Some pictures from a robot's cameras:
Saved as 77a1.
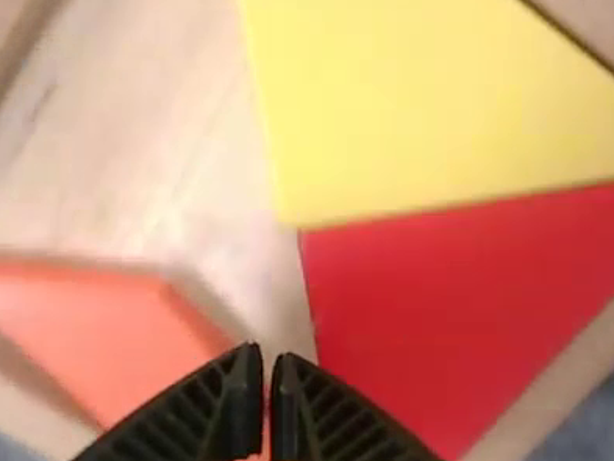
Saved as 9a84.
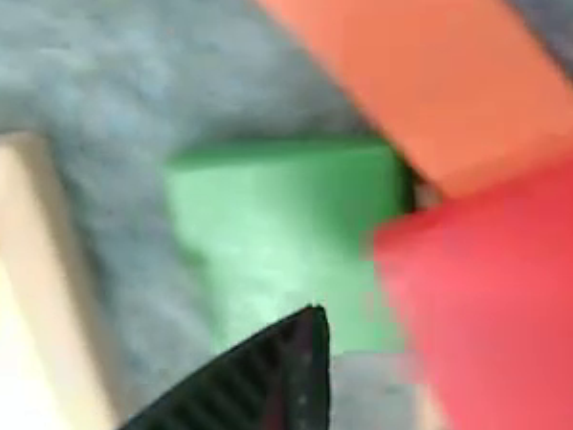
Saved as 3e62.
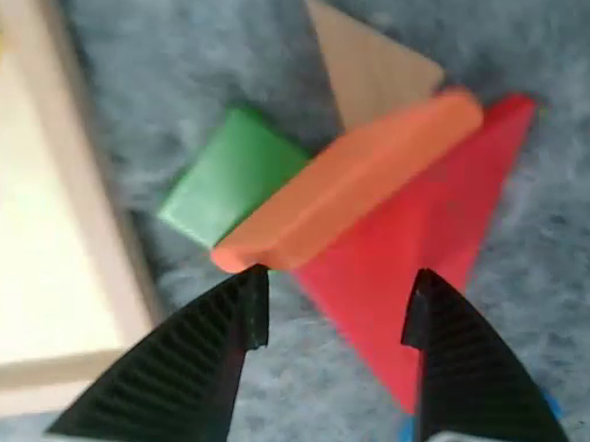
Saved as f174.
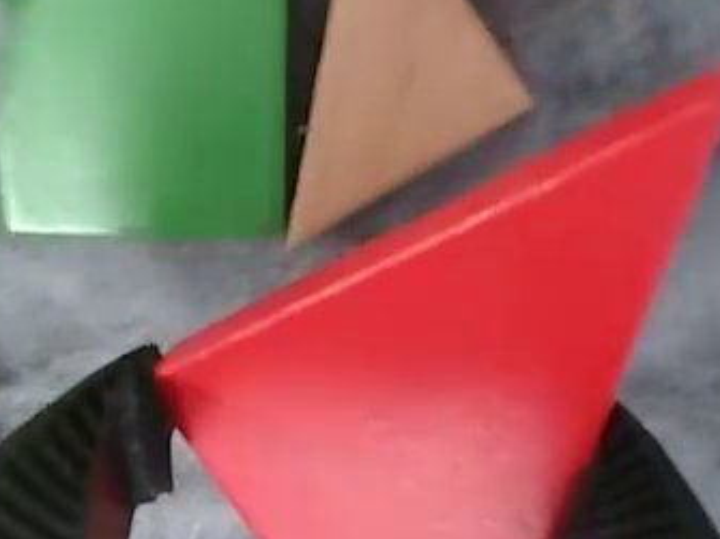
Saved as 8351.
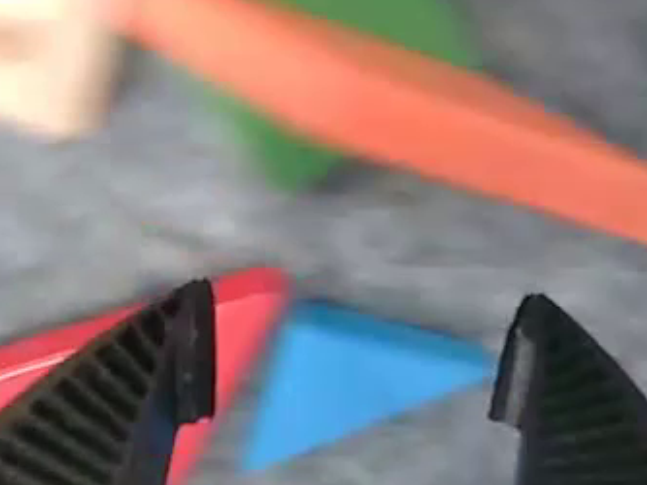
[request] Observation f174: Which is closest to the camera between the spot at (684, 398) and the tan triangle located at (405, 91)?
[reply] tan triangle located at (405, 91)
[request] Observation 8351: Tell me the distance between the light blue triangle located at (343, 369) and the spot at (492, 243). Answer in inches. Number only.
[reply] 1.3
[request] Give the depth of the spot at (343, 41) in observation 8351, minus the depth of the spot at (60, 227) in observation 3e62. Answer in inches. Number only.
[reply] -1.4
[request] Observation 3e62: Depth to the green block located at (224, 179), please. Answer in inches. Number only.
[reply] 5.1
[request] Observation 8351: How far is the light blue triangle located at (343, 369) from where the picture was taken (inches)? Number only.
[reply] 5.8
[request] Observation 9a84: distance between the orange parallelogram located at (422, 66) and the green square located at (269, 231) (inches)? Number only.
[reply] 1.4
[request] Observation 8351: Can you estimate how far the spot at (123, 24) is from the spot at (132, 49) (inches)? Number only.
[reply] 0.3
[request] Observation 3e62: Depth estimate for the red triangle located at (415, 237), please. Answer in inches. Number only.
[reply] 5.3
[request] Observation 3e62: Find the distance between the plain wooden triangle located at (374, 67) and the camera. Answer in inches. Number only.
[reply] 4.7
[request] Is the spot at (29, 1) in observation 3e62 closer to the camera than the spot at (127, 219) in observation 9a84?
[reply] yes
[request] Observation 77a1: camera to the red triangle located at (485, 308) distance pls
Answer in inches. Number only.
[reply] 4.7
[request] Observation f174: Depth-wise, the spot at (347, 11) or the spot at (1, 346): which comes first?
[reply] spot at (347, 11)
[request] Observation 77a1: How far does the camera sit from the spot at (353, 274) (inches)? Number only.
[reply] 4.7
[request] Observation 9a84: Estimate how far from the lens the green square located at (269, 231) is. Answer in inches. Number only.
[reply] 5.4
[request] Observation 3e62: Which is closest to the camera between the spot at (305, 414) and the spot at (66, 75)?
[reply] spot at (66, 75)
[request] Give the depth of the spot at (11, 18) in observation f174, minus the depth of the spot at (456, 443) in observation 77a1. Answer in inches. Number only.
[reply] -0.8
